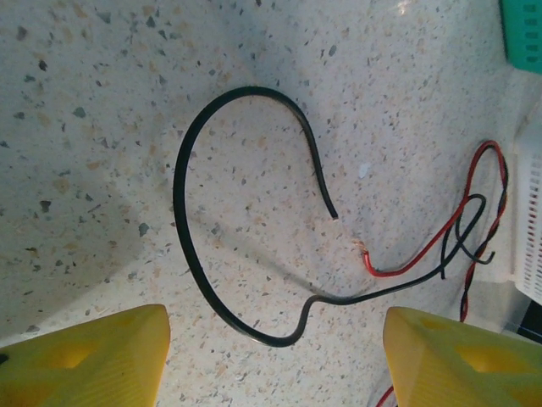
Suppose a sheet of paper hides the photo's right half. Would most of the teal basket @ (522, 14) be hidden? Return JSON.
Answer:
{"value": "yes"}
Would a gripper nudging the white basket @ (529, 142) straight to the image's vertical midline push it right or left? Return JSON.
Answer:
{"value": "left"}
